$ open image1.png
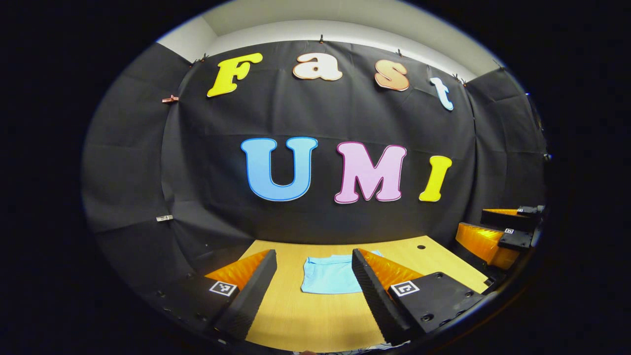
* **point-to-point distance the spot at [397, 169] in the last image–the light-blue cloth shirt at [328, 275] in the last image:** 63.2 cm
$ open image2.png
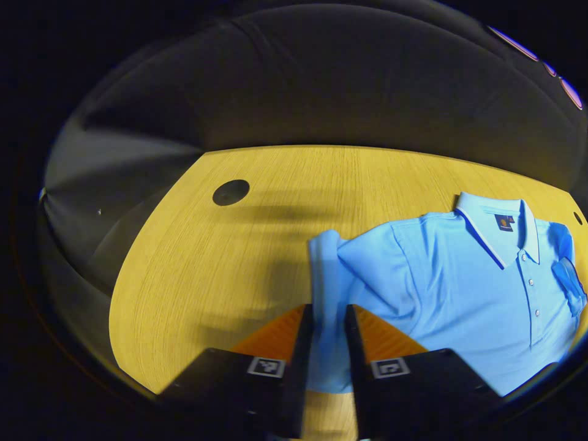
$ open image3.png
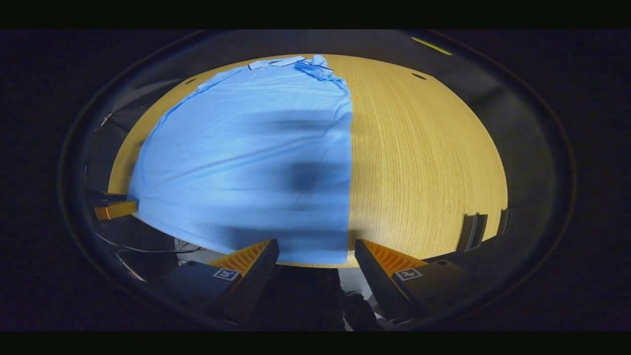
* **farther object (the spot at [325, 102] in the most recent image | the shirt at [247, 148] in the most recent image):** the spot at [325, 102] in the most recent image
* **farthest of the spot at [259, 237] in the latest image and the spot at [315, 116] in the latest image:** the spot at [315, 116] in the latest image
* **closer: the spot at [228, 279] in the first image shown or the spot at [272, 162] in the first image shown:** the spot at [228, 279] in the first image shown
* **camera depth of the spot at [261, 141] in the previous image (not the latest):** 29.1 cm
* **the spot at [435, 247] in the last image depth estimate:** 15.9 cm
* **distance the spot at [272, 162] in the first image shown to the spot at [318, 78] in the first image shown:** 50.2 cm
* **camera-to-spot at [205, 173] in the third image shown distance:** 19.4 cm
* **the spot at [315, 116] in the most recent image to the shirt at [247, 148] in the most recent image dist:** 11.9 cm
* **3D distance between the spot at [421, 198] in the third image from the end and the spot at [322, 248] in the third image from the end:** 62.8 cm
